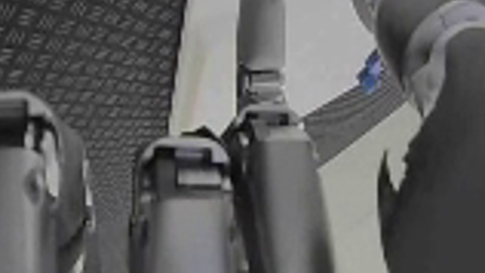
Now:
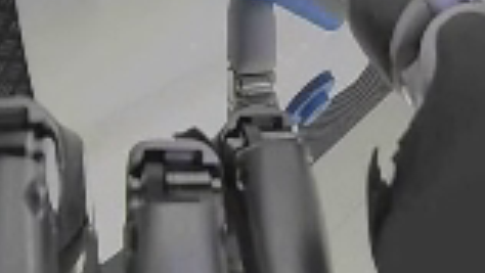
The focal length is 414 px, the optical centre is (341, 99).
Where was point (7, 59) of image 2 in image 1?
out of view
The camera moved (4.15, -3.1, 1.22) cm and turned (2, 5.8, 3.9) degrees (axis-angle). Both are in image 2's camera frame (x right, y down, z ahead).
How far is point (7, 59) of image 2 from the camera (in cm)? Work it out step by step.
Match in image 1: out of view, so can't triangulate
Depth by eye ≈ 10.7 cm
